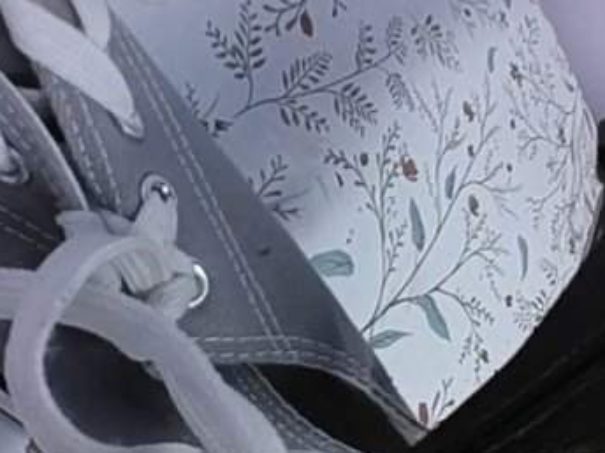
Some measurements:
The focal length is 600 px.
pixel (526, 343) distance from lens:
10.2 cm
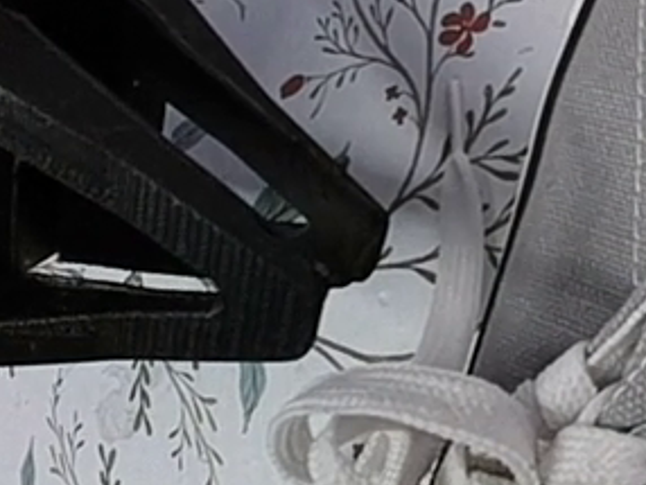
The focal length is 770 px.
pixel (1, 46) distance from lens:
10.8 cm
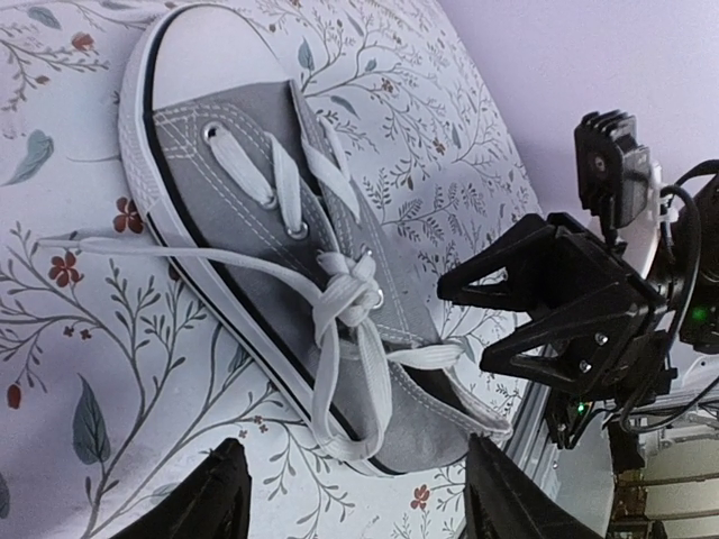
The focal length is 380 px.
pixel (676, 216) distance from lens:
19.1 cm
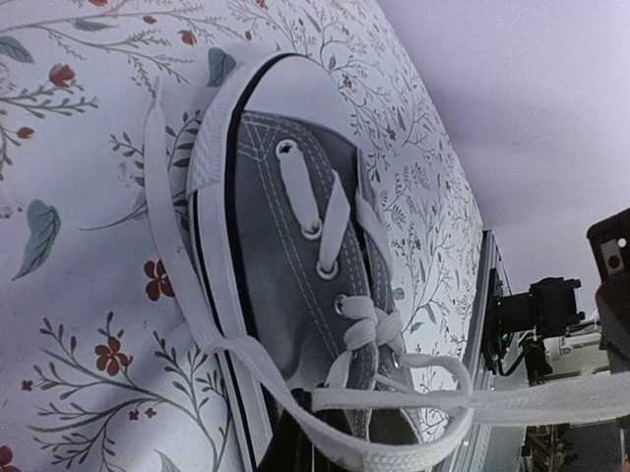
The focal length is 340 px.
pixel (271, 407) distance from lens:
11.8 cm
